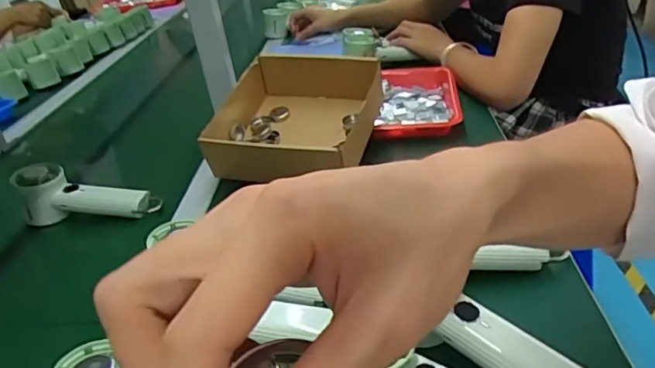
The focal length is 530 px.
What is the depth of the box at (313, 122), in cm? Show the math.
Endpoints: (202, 130), (372, 130)
Physical size ≈ 24.1 cm
Size in pixels = 372 − 202 = 170 px
Distance = focal length × physical size / size in pixels = 530 × 24.1 / 170 = 75.1 cm
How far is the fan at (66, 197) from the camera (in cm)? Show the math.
Endpoints: (24, 211), (162, 200)
Physical size ≈ 18.3 cm
Size in pixels = √((162 − 24)² + (211 − 200)²) = 138 px
Distance = focal length × physical size / size in pixels = 530 × 18.3 / 138 = 70.3 cm
